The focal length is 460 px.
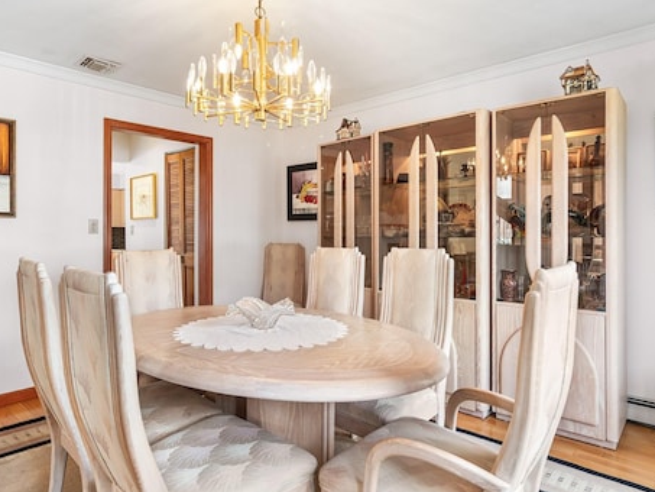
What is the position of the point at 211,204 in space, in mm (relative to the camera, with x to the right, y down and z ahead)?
(-1066, -381, 4150)

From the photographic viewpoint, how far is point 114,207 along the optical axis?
6123mm

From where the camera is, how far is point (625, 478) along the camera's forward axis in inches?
86.7

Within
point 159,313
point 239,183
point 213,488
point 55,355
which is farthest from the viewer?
point 239,183

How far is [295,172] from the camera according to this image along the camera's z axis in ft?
14.8

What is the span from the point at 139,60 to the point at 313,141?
179cm

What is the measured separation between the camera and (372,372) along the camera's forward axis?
4.51 ft

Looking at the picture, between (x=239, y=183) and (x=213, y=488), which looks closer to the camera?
(x=213, y=488)

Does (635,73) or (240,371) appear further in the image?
(635,73)

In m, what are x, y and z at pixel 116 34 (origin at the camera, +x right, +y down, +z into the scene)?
(-1.25, -1.25, 2.63)

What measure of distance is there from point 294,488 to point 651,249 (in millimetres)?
2537

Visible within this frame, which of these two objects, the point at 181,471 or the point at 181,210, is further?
the point at 181,210

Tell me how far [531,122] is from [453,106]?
0.82m

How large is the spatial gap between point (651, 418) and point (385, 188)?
7.21 feet

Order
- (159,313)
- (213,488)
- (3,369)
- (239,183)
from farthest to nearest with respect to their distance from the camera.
1. (239,183)
2. (3,369)
3. (159,313)
4. (213,488)

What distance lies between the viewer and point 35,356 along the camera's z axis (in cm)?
164

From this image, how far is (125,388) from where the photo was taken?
1065 millimetres

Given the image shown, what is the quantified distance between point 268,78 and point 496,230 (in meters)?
1.75

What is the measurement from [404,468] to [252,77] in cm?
161

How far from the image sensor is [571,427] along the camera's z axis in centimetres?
264

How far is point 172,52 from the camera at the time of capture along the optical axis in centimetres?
291

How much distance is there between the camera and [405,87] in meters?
3.67

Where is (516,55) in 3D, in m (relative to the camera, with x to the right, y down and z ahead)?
(1.26, -1.27, 3.02)
